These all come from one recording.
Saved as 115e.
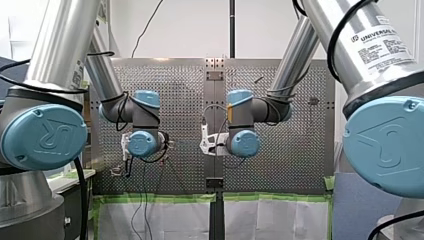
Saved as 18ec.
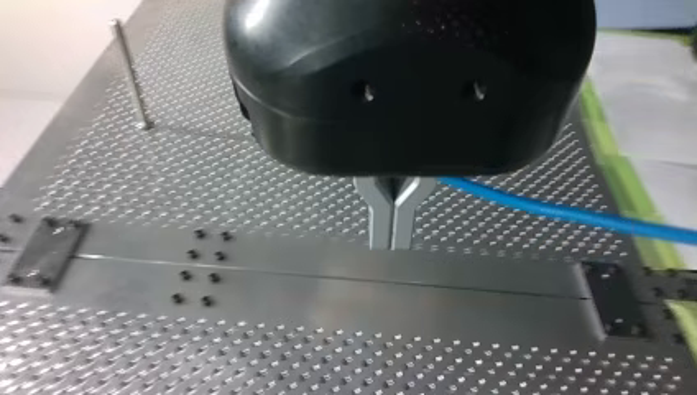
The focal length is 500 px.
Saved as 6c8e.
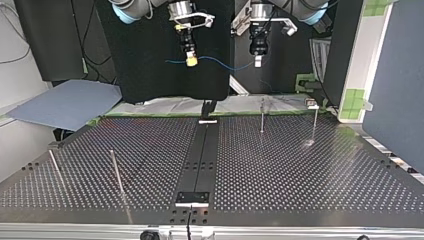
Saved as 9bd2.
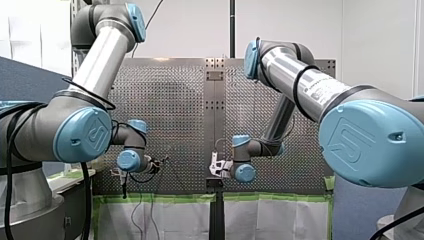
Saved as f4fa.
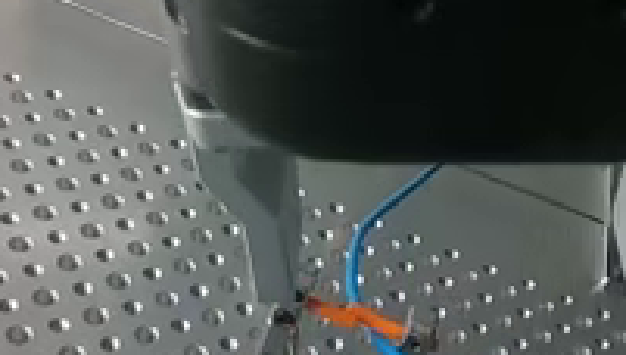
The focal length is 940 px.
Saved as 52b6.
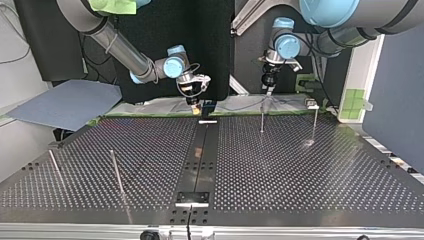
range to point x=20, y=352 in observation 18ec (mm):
469
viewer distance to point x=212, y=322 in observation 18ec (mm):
507
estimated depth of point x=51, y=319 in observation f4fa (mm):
362
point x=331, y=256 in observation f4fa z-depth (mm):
425
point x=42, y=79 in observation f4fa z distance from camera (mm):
460
